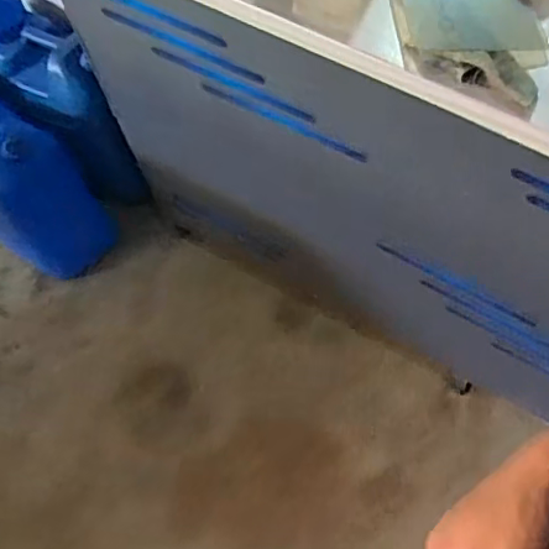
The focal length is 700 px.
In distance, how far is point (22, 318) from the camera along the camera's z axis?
159.9 cm

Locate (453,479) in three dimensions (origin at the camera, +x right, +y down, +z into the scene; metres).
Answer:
(0.363, 0.410, 1.391)

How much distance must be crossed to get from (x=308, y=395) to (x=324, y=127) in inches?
26.24

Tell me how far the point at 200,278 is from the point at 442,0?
959 millimetres

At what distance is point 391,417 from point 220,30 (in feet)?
2.83

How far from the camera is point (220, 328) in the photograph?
1591 millimetres

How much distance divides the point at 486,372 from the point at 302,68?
31.81 inches

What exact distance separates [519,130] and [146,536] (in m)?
1.04

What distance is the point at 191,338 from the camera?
1.58 meters

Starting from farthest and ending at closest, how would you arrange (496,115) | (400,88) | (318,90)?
(318,90), (400,88), (496,115)

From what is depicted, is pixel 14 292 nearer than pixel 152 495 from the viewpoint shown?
No

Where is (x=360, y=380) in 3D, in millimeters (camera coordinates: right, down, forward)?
(180, 214, 1431)

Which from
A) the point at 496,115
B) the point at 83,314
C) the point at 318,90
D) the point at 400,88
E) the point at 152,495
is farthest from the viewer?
the point at 83,314

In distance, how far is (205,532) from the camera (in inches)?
54.01

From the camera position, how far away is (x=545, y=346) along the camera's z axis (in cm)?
110.8

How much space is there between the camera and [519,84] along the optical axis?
27.96 inches

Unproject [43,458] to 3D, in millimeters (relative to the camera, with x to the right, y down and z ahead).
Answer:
(-433, 350, 1473)

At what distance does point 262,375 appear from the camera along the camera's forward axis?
4.727ft

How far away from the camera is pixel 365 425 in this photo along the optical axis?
142.5 centimetres

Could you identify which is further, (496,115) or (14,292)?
(14,292)

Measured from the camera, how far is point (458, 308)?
111.7cm

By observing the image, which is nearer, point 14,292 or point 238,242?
point 238,242

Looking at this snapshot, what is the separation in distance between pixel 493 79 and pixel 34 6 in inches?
42.35
